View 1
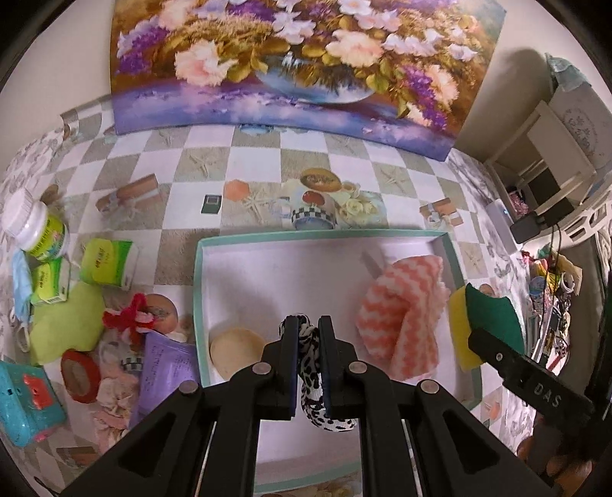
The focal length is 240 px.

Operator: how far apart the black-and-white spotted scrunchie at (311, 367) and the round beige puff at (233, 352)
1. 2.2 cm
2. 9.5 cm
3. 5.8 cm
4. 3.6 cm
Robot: 2
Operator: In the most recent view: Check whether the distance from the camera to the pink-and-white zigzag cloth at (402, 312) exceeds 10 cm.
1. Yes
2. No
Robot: 1
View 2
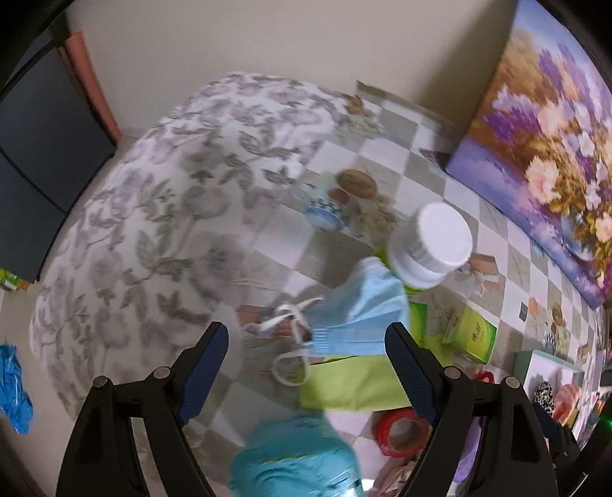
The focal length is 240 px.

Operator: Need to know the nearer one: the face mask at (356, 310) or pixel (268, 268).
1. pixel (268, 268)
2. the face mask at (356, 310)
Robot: 2
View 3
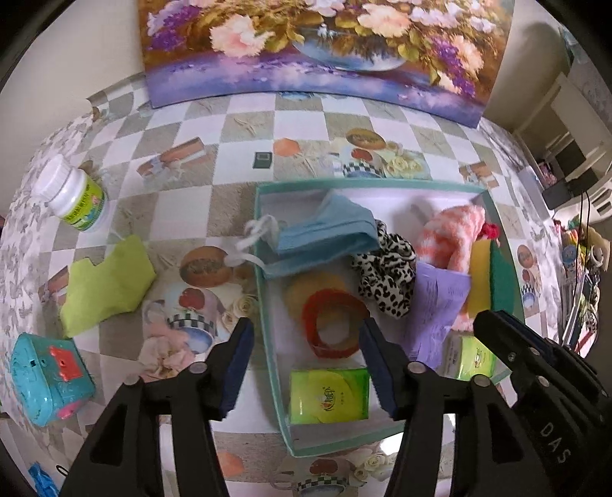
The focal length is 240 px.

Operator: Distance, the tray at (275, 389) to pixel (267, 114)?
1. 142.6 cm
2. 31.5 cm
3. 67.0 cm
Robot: 2
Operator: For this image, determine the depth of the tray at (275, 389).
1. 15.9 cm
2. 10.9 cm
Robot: 1
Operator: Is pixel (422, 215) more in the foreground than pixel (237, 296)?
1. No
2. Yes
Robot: 1
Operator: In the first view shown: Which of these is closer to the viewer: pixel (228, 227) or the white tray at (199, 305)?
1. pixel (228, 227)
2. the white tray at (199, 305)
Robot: 2
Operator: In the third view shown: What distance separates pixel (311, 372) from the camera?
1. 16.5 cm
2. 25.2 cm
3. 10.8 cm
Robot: 1
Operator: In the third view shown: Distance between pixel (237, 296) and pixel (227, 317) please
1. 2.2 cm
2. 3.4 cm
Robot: 1
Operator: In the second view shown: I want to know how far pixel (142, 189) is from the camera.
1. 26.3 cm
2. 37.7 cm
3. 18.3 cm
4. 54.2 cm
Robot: 1
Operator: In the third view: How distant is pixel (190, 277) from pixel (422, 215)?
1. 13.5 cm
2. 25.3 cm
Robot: 2
